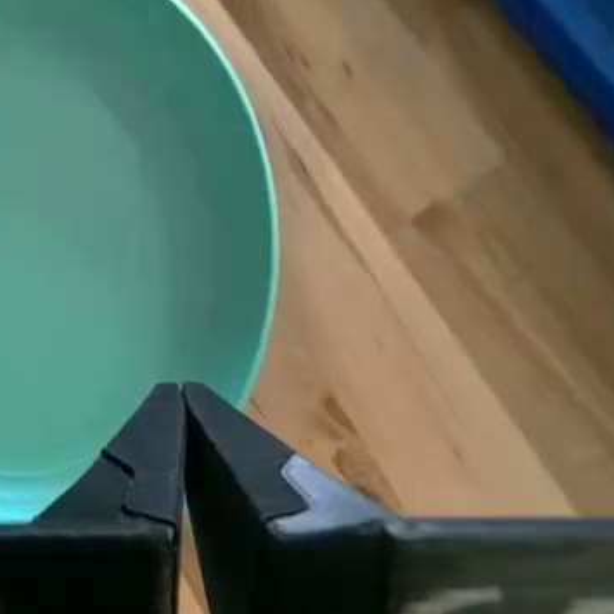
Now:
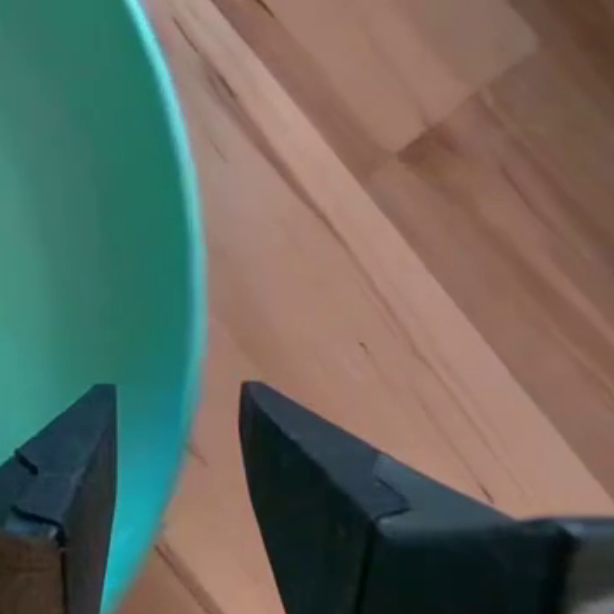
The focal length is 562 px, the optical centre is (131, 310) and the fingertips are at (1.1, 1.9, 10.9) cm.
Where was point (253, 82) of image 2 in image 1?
[318, 162]
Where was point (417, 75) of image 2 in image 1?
[426, 170]
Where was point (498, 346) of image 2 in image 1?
[471, 352]
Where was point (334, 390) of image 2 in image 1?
[357, 372]
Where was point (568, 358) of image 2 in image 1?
[521, 364]
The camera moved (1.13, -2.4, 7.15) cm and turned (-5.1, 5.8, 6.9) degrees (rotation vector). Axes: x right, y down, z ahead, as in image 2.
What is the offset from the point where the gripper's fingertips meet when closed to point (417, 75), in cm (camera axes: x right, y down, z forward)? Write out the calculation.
Same point in image 1: (426, 170)
Lens distortion: small
With the camera's turn undone = (426, 170) rotated by (5.1, -5.8, -6.9) degrees = (343, 92)
Shift in x = 343 - 417 = -74 px
Pixels from centre = 343 - 131 = 212 px
Depth = (focal length * move right - pixels from centre * move ahead) / shift = (562 * 1.13 - 212 * 7.15) / (-74) = (635.06 - 1515.8) / (-74) = -880.74 / (-74) = 11.9 cm
Right of the camera = (x - centre x) * depth / focal length = (417 - 131) * 11.9 / 562 = 6.1 cm
Down from the camera = (y - centre y) * depth / focal length = (75 - 310) * 11.9 / 562 = -5.0 cm
Offset = (right, down, depth) - fingertips = (6.1, -5.0, 11.9) - (1.1, 1.9, 10.9) = (5.0, -6.9, 1.0) cm
Between the fingers? no
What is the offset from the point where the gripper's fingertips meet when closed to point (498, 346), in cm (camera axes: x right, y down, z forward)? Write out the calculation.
Same point in image 1: (471, 352)
Lens distortion: small
With the camera's turn undone = (471, 352) rotated by (5.1, -5.8, -6.9) degrees = (397, 265)
Shift in x = 397 - 498 = -101 px
Pixels from centre = 397 - 131 = 266 px
Depth = (focal length * move right - pixels from centre * move ahead) / shift = (562 * 1.13 - 266 * 7.15) / (-101) = (635.06 - 1901.9) / (-101) = -1266.84 / (-101) = 12.5 cm
Right of the camera = (x - centre x) * depth / focal length = (498 - 131) * 12.5 / 562 = 8.2 cm
Down from the camera = (y - centre y) * depth / focal length = (346 - 310) * 12.5 / 562 = 0.8 cm
Offset = (right, down, depth) - fingertips = (8.2, 0.8, 12.5) - (1.1, 1.9, 10.9) = (7.1, -1.1, 1.6) cm
Between the fingers? no
